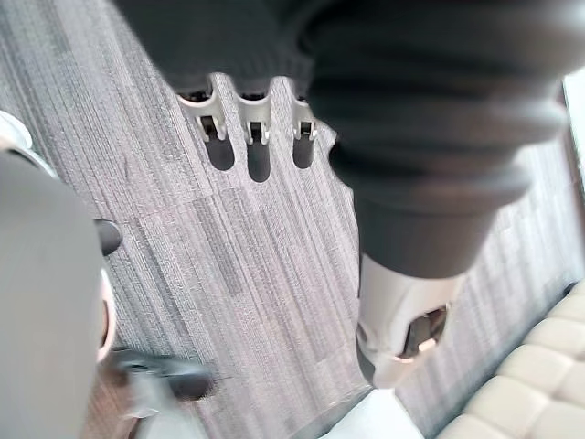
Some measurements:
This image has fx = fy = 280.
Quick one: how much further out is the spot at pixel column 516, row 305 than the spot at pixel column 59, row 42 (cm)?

58 cm farther.

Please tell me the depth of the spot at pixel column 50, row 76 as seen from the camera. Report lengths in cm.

I'd say 46 cm.

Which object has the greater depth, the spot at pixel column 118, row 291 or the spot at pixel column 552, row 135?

The spot at pixel column 118, row 291 is more distant.

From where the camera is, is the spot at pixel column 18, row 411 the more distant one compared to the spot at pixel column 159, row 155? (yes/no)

No.

